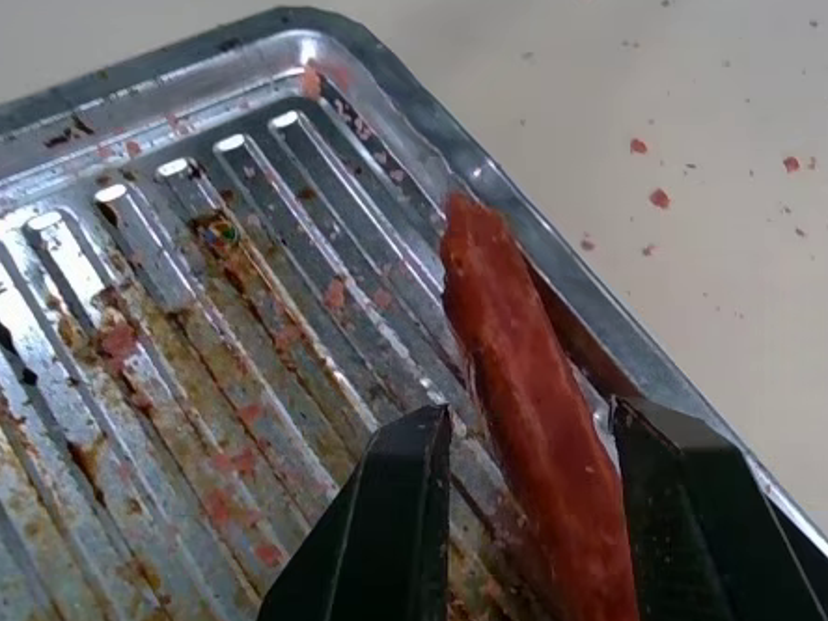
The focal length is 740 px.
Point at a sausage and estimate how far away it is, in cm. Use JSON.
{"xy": [541, 452], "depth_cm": 12.0}
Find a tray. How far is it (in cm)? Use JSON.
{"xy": [140, 385], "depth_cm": 13.1}
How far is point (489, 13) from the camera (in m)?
0.185
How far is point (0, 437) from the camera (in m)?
0.122
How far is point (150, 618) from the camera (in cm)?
11.4
